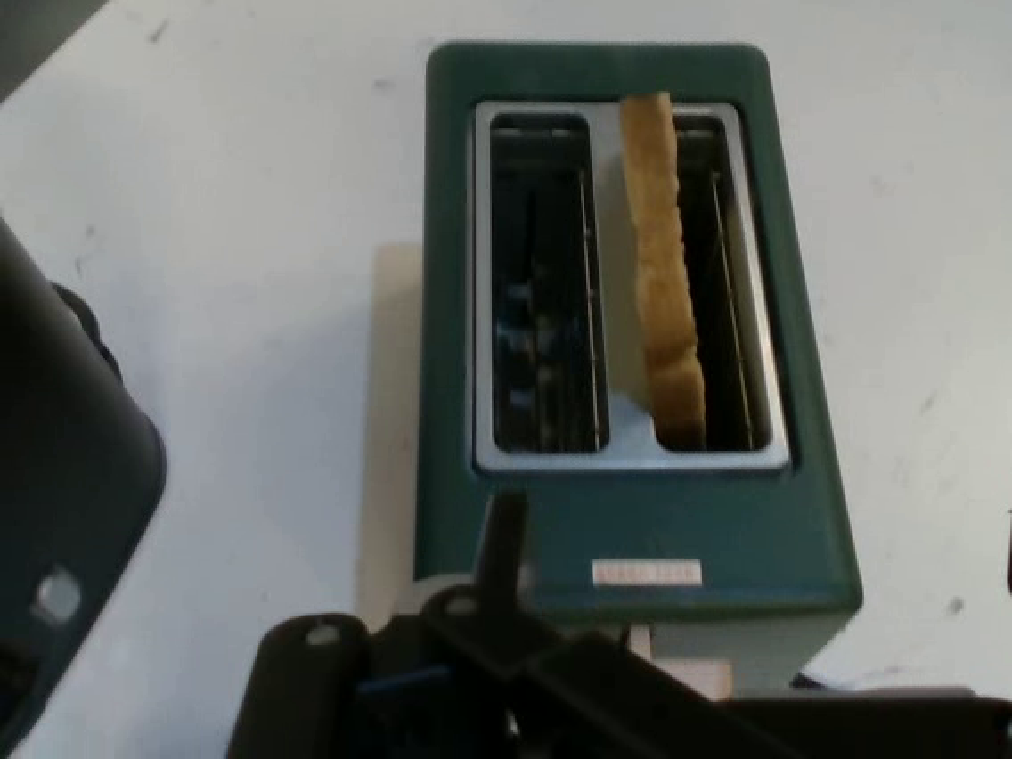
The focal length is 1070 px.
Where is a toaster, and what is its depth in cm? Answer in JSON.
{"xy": [633, 565], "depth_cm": 29.8}
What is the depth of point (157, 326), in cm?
50.8
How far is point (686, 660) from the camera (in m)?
0.337
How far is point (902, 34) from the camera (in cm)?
63.5
